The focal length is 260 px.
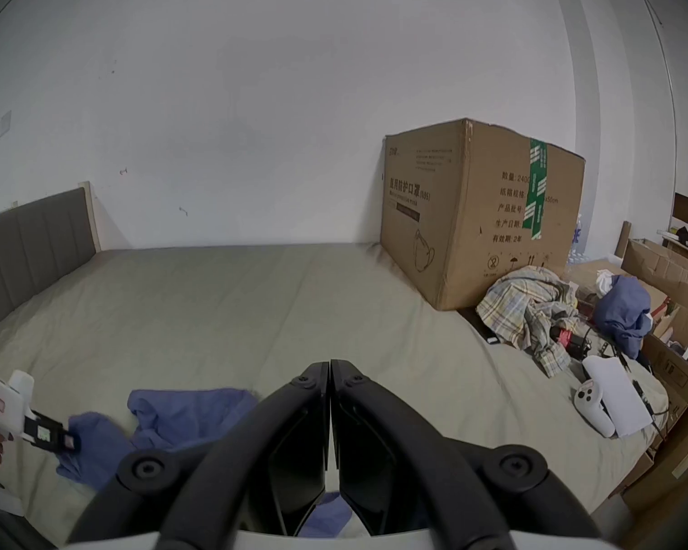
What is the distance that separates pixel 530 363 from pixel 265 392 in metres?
0.54

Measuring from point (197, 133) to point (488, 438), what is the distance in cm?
130.3

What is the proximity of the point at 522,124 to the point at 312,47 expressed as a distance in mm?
1102

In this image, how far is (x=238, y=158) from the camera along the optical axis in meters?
0.93

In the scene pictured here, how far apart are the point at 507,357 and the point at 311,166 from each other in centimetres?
95.3

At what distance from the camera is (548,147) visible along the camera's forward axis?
0.50m

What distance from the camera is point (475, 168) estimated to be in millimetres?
506

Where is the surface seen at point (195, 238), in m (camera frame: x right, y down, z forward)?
(-0.682, -0.155, 1.043)

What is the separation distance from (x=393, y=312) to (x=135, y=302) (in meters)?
0.73

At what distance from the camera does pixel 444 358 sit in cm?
49.3

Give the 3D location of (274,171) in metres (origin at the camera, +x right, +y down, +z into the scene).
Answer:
(-0.288, -0.425, 0.978)

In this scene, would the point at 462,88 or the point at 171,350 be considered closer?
the point at 171,350

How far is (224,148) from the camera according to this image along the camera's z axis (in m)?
0.90

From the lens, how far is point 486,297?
1.955 feet

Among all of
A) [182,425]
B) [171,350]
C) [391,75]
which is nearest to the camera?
[182,425]

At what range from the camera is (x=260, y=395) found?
1.273ft

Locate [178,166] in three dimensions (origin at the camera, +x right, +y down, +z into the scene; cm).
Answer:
(-71.8, -45.6, 89.4)

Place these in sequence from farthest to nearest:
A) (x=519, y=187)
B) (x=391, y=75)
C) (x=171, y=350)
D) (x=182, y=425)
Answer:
1. (x=391, y=75)
2. (x=519, y=187)
3. (x=171, y=350)
4. (x=182, y=425)

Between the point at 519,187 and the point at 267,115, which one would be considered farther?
the point at 267,115

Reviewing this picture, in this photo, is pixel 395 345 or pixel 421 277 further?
pixel 421 277

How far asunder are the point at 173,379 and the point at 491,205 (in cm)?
78.2

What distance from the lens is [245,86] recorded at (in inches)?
31.58

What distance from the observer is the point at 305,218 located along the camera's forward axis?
1087 millimetres
